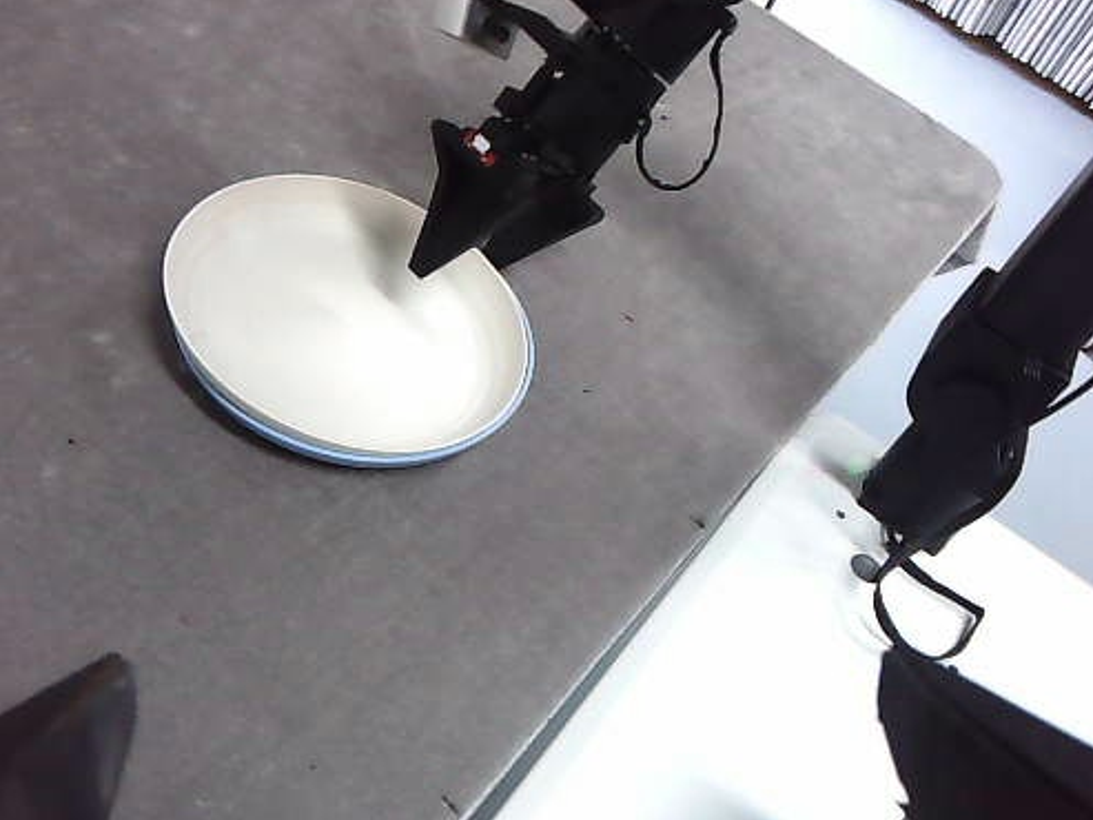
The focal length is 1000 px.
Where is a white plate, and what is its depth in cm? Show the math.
Position in the image: (349, 357)
Edges: (174, 237), (515, 407)
Size in pixels = sqrt((515 - 174)**2 + (407 - 237)**2) = 381 px
Physical size ~ 20.3 cm
Depth = focal length * physical size / size in pixels = 1000 * 20.3 / 381 = 53.3 cm
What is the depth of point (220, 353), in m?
0.527
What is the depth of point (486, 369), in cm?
57.6
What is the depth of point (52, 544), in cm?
44.7
